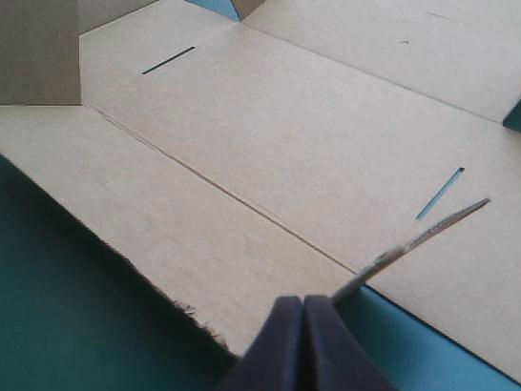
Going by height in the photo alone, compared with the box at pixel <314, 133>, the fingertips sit lower.
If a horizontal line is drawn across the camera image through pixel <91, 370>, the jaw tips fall above it.
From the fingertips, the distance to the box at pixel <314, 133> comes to 0.268 metres.
